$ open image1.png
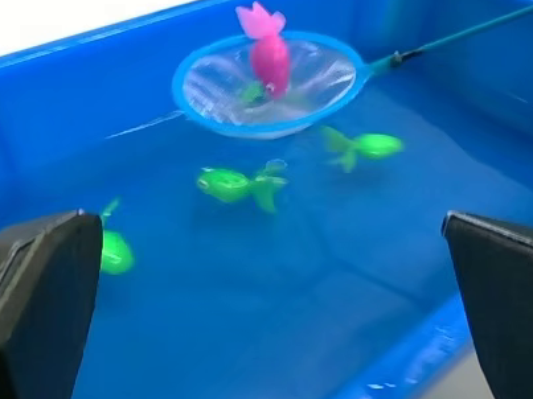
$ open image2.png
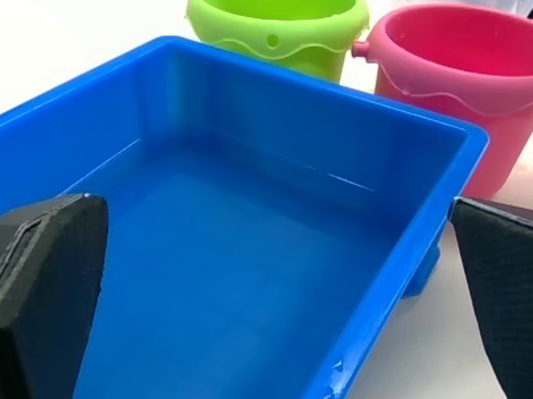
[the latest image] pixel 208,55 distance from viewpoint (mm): 299
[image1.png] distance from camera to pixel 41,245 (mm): 70
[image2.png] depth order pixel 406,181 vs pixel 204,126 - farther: pixel 204,126
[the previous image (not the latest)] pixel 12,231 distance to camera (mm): 73
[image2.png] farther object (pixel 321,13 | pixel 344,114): pixel 321,13
